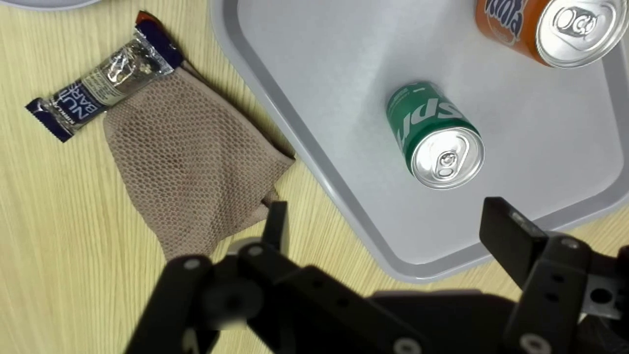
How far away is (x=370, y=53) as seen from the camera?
0.327 m

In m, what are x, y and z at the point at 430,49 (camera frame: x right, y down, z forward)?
(0.102, -0.111, 0.325)

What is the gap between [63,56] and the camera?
1.102ft

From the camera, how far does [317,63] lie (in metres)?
0.333

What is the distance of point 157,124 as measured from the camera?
0.352m

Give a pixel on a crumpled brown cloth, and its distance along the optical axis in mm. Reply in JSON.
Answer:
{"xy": [192, 157], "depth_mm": 348}

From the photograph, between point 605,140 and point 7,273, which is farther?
point 7,273

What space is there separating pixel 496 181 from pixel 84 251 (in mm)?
506

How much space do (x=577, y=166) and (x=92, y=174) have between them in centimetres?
52.9

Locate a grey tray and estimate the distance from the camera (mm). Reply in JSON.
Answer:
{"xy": [339, 123], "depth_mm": 362}

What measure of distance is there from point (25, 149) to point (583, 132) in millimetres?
583

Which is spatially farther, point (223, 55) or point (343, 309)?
point (223, 55)

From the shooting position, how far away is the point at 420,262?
0.456 meters

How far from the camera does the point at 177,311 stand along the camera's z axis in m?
0.086

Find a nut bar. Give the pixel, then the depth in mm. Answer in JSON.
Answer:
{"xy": [103, 88], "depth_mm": 328}

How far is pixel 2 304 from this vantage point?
1.678 ft

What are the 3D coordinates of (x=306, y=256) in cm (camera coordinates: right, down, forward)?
(-1.4, 10.7, 45.7)

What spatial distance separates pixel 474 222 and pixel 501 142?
10.4cm

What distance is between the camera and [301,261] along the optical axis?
461 millimetres

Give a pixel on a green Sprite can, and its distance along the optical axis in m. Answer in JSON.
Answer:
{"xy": [432, 135], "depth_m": 0.255}

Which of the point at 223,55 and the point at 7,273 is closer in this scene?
the point at 223,55
